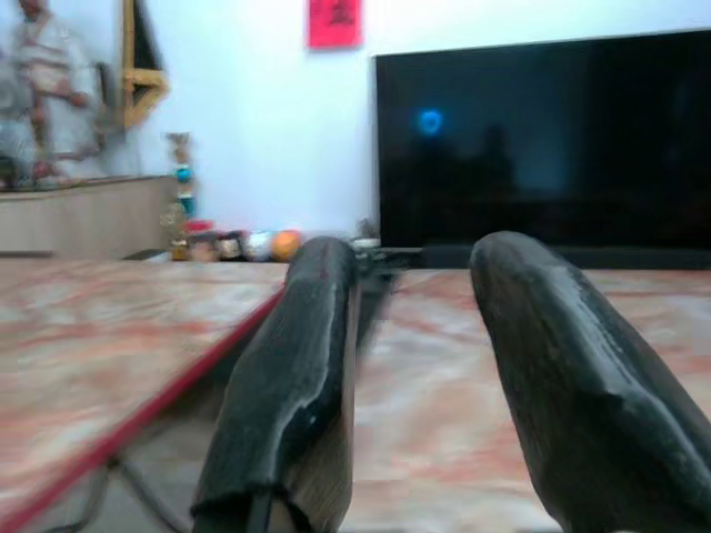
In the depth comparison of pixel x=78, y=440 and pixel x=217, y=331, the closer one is pixel x=78, y=440.
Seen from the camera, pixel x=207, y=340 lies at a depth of fifty-seven centimetres.
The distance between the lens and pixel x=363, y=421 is thirty-eight centimetres.
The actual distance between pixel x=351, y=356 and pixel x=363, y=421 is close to thirty-four centimetres.
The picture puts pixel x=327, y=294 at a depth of seven centimetres.
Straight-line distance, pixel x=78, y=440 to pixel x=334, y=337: forty-two centimetres.
